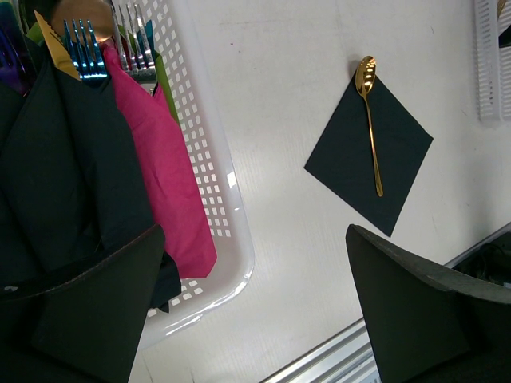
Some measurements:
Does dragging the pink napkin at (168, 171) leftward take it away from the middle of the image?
yes
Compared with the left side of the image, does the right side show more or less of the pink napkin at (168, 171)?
less
